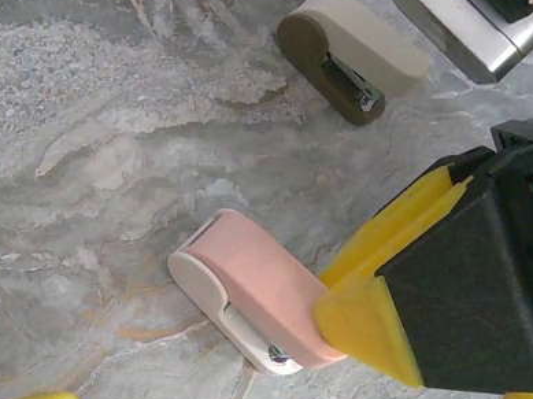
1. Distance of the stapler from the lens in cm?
17.4
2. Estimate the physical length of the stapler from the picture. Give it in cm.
6.2
